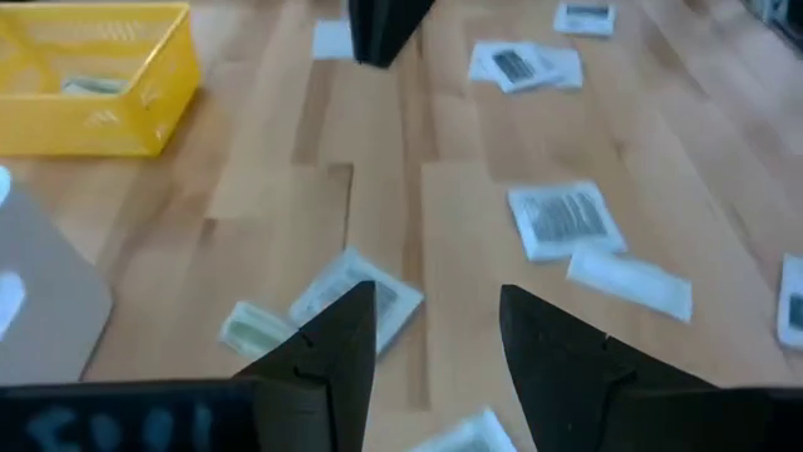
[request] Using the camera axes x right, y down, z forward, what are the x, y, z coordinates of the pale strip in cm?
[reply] (-7.4, 4.9, 20.0)
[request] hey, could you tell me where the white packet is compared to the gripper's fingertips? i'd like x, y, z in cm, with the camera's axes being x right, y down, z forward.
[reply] (-4.3, 0.7, 10.6)
